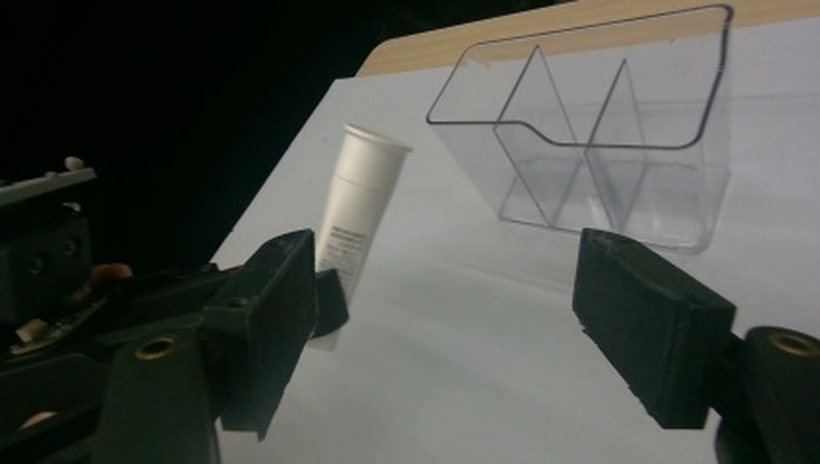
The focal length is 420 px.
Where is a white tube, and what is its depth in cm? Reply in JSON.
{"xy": [372, 153], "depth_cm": 15.0}
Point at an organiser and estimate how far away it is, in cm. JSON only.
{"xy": [579, 113], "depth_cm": 25.0}
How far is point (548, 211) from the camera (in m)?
0.253
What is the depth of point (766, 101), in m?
0.238
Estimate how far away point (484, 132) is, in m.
0.208
